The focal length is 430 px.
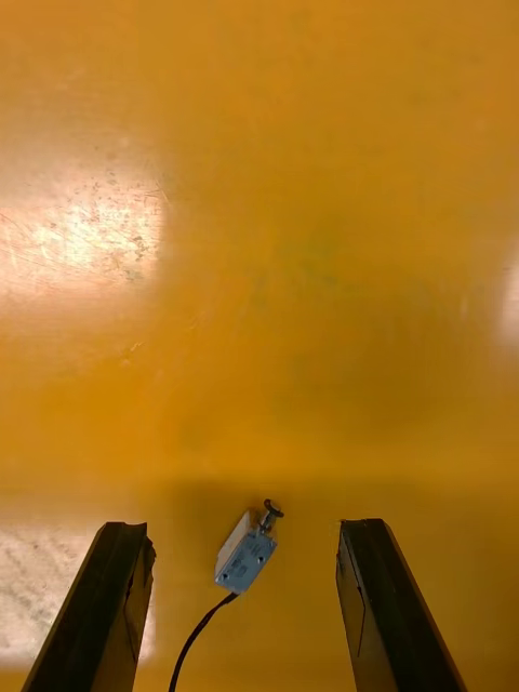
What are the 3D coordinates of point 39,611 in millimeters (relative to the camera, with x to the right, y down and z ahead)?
(-64, 85, 129)

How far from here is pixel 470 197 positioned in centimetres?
11.9

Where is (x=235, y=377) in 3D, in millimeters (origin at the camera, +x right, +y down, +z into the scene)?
(-4, 12, 122)

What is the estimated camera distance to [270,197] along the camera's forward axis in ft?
0.380

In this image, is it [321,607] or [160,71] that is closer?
[160,71]

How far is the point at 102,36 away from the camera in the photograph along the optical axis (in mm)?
108

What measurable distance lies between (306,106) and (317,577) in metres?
0.139

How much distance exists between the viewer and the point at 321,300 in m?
0.120

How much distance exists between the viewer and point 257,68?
11.1cm

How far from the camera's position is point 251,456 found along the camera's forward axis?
126mm

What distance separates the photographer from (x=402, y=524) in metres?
0.131

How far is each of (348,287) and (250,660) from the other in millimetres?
122

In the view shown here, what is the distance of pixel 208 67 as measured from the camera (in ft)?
0.363

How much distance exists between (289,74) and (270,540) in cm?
12.9

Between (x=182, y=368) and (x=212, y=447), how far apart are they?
0.025 metres

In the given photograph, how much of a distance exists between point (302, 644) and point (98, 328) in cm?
11.9

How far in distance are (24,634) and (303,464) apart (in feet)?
0.331

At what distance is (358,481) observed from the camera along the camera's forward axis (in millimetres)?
128

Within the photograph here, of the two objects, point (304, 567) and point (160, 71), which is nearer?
point (160, 71)

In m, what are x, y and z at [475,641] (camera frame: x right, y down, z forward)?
(0.075, 0.101, 0.139)
